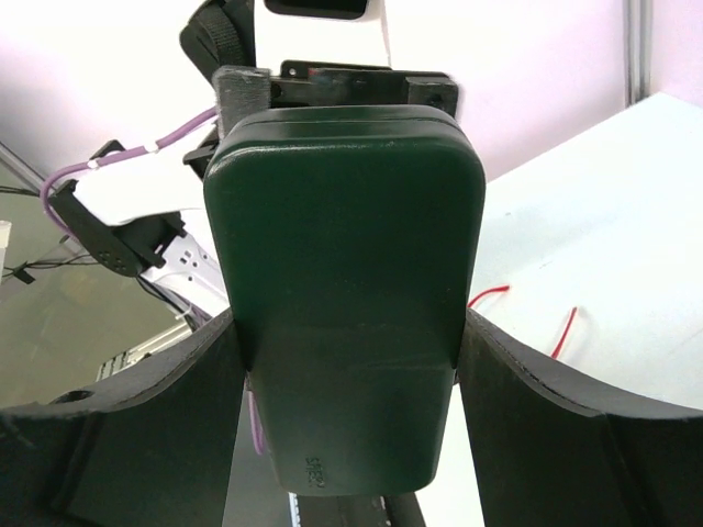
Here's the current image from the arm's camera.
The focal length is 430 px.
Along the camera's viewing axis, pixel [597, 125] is 82.6 cm out.
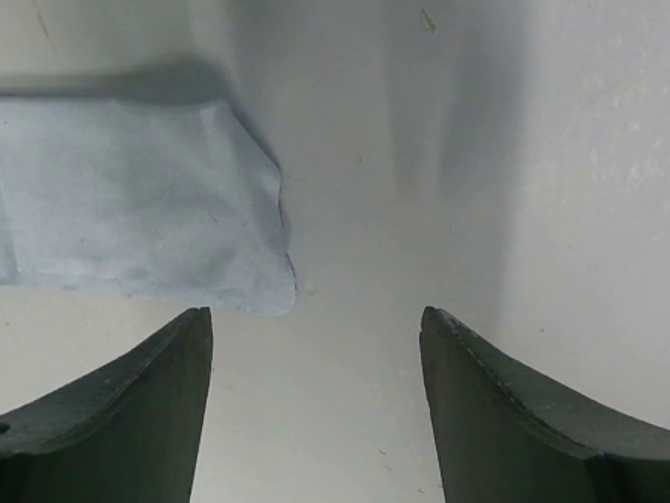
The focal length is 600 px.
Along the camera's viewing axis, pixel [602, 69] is 14.3 cm out.
